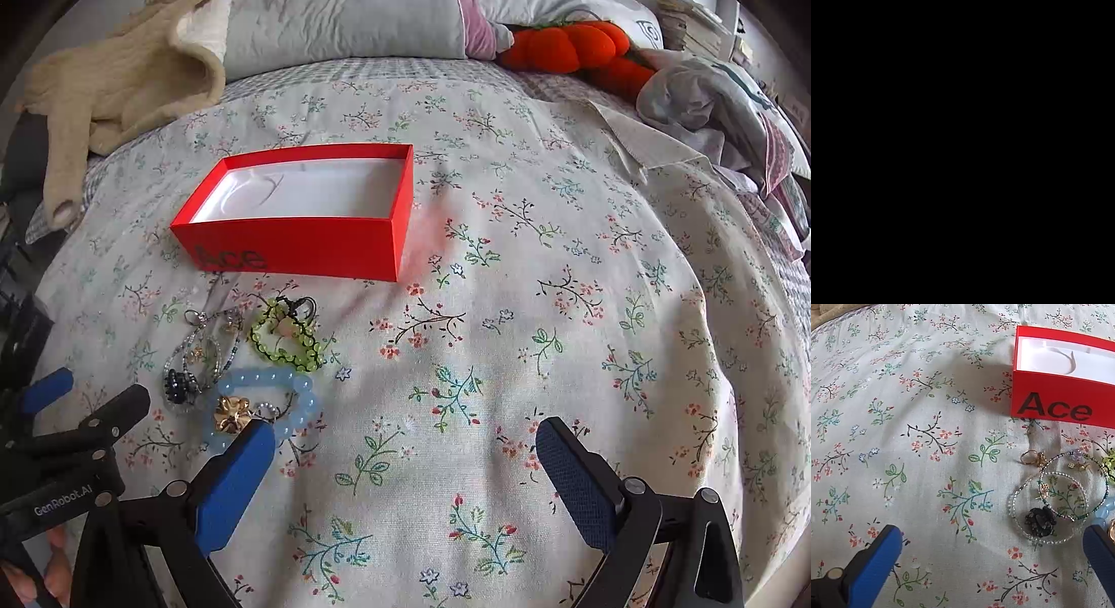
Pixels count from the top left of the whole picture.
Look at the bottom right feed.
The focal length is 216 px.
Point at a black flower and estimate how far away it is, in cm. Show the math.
Pixel: (1039, 521)
Endpoints: (1028, 527), (1054, 515)
Size in pixels = √((1054 - 1028)² + (527 - 515)²) = 29 px
Physical size ≈ 2.2 cm
Depth = focal length · physical size / size in pixels = 216 · 2.2 / 29 = 16.4 cm
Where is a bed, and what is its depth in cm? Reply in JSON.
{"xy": [916, 394], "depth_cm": 23.0}
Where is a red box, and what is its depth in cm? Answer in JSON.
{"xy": [1087, 411], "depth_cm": 18.6}
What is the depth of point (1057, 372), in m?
0.193
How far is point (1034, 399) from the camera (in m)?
0.185
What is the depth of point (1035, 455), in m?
0.190
